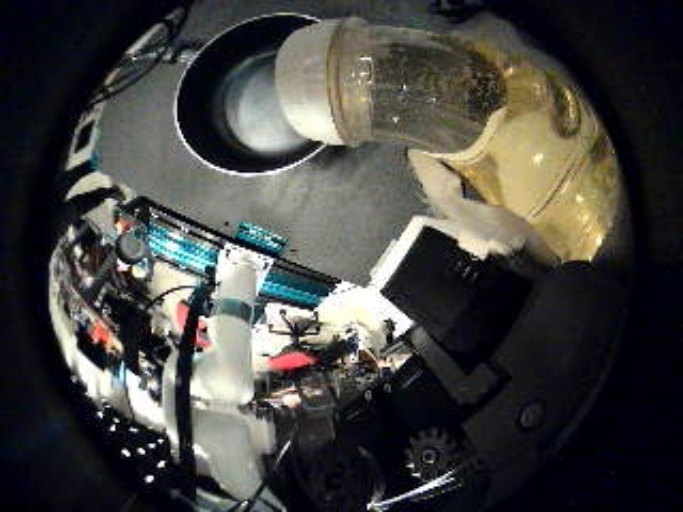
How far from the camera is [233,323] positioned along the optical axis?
0.280m

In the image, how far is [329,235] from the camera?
0.316m

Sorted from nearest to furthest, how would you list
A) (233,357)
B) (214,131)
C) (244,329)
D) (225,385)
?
(214,131) < (225,385) < (233,357) < (244,329)

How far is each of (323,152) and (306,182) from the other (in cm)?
5.4

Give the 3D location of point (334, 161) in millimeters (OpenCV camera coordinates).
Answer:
(-8, -145, 237)

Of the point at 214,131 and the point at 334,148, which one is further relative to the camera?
the point at 334,148

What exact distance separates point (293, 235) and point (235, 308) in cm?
20.2

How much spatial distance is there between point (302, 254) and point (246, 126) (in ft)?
0.801

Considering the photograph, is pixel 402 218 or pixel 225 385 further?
pixel 402 218

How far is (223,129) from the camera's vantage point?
0.521 ft

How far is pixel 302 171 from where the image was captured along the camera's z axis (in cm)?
23.7

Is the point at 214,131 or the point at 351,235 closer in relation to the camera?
the point at 214,131

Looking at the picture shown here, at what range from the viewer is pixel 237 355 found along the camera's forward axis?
24.3 cm

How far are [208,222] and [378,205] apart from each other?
31.8 cm

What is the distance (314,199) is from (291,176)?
55 mm

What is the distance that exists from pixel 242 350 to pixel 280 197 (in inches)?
11.61

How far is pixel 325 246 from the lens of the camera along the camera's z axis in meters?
0.327

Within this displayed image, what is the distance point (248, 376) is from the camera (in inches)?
9.20

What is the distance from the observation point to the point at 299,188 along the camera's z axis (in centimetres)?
25.1

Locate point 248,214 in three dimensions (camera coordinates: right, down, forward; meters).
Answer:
(-0.155, -0.066, 0.255)

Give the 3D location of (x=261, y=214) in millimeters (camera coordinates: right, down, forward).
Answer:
(-133, -66, 261)

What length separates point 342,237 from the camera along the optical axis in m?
0.325

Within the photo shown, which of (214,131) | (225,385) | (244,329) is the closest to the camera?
(214,131)
